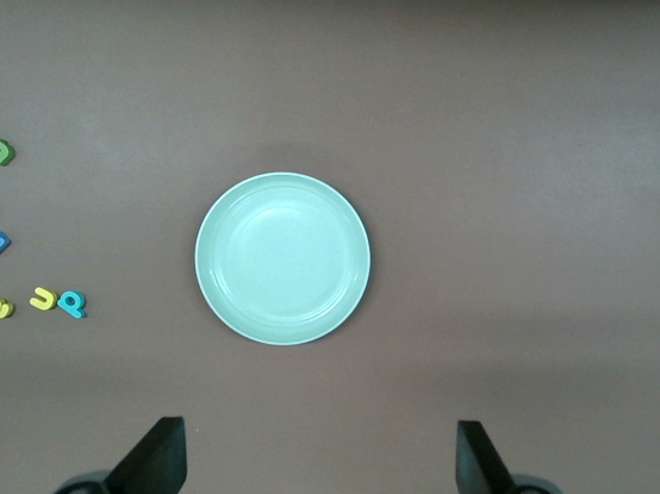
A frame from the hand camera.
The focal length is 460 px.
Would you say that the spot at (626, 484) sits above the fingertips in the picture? no
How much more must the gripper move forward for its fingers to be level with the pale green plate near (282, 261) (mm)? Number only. 387
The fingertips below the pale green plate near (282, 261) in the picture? yes
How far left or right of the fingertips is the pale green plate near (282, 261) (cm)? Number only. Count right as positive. -7.1
